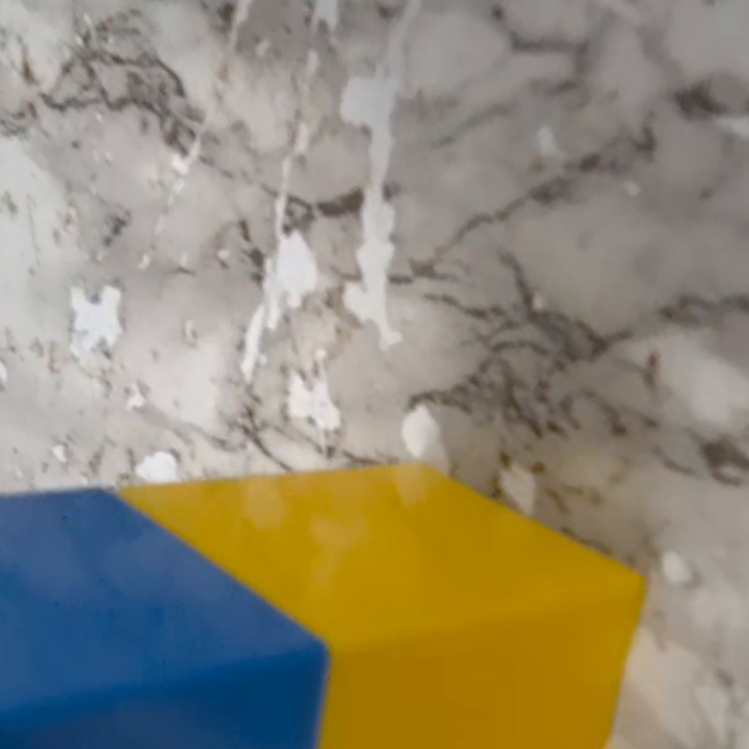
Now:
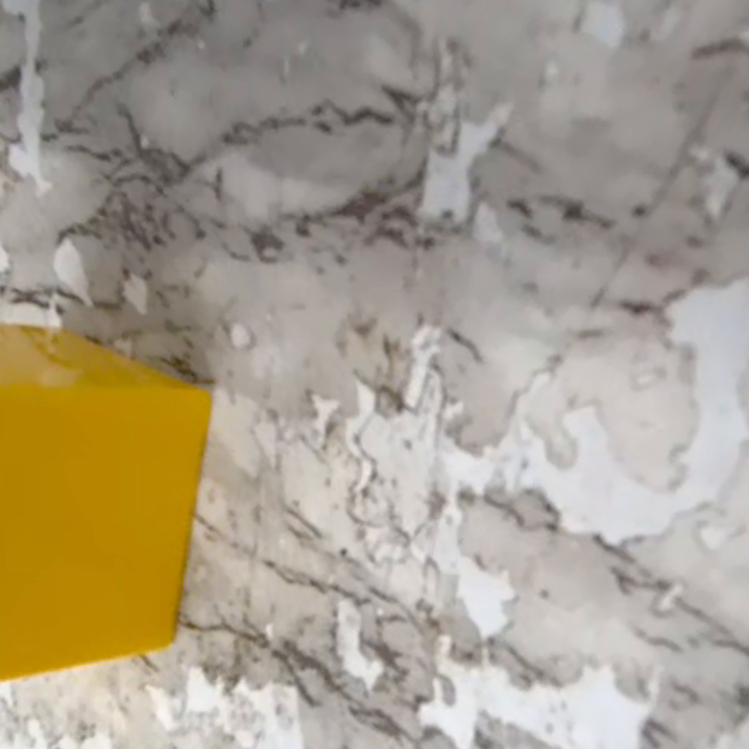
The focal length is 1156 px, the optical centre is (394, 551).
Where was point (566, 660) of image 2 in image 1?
out of view
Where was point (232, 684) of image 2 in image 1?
out of view
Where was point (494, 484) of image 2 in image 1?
out of view
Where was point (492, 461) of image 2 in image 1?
out of view
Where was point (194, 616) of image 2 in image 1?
out of view
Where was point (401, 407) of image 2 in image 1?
out of view
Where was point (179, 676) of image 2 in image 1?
out of view
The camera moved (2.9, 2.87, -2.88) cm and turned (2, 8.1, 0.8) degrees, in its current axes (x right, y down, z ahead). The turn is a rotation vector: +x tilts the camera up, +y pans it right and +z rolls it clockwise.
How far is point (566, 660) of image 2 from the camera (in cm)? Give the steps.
Same point in image 1: out of view, so can't triangulate
Depth ≈ 11.2 cm
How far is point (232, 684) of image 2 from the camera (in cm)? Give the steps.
Same point in image 1: out of view, so can't triangulate
Depth ≈ 14.2 cm
